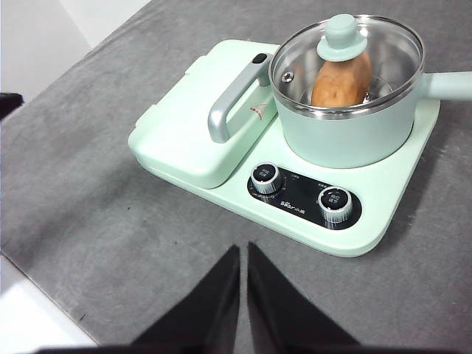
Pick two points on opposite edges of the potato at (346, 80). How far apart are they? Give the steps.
True span: about 6.1 cm
Edge pixels: (314, 88), (371, 75)
Span in pixels = sqrt((371 - 314)^2 + (88 - 75)^2) = 58 px
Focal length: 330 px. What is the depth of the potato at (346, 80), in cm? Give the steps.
Distance = focal length * true span / span in pixels = 330 * 6.1 / 58 = 34.7 cm
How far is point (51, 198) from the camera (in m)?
0.564
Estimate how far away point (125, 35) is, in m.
0.877
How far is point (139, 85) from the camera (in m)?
0.708
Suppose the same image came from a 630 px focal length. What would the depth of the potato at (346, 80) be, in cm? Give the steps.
Distance = focal length * true span / span in pixels = 630 * 6.1 / 58 = 66.3 cm
